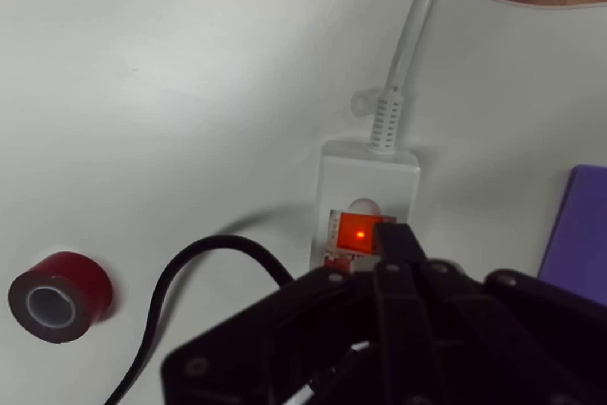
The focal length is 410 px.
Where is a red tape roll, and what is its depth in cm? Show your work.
Pixel: (60, 291)
Opposite edges: (26, 329), (94, 262)
Apparent size = sqrt((94 - 26)^2 + (329 - 262)^2) = 95 px
Physical size: about 5.7 cm
Distance from the camera = focal length * physical size / apparent size = 410 * 5.7 / 95 = 24.6 cm
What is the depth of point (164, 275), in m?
0.26
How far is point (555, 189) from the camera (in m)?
0.23
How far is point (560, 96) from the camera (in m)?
0.22
